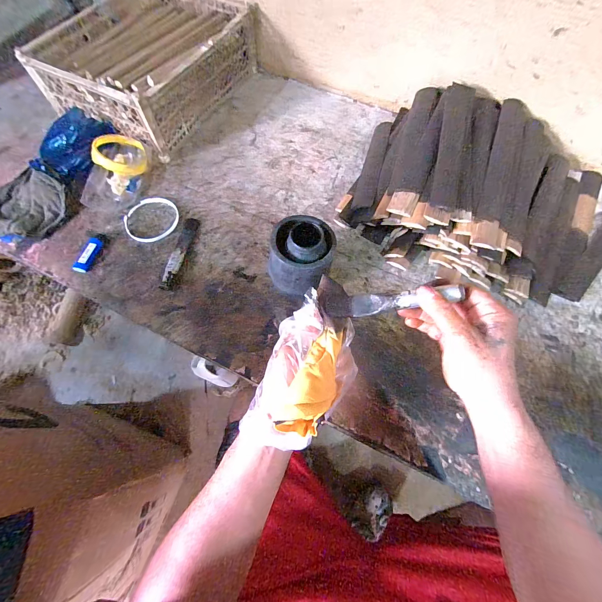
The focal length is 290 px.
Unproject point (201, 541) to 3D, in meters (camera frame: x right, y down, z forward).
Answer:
(-0.095, 0.232, 0.277)

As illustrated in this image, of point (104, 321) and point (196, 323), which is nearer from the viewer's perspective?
point (196, 323)

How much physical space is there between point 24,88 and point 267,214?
77.1 centimetres

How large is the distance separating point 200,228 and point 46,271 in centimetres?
27.8

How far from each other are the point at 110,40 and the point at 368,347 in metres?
0.882

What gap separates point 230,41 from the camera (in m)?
0.659

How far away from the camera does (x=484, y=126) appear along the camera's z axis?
56.8 cm

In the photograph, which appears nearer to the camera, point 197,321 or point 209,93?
point 197,321

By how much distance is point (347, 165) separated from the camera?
660mm

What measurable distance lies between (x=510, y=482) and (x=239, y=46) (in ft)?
3.153

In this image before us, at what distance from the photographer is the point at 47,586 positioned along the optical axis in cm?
38.4

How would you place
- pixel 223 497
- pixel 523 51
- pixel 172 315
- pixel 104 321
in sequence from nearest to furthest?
1. pixel 223 497
2. pixel 172 315
3. pixel 523 51
4. pixel 104 321

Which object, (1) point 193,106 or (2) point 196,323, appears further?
(1) point 193,106

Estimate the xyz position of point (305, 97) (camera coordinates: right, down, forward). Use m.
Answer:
(0.011, -0.523, 0.741)

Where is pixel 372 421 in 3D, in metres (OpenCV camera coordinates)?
(0.109, 0.182, 0.436)

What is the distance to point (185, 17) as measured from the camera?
2.284 ft

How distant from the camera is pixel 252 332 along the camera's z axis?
0.489 m

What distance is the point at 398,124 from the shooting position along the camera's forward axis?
65.5cm

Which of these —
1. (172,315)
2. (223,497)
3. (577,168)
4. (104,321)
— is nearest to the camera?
(223,497)

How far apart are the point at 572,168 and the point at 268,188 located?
692mm

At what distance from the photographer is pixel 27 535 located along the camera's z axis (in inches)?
13.81

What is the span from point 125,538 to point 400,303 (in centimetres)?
69.5

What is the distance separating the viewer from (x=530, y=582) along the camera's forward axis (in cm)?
26.0
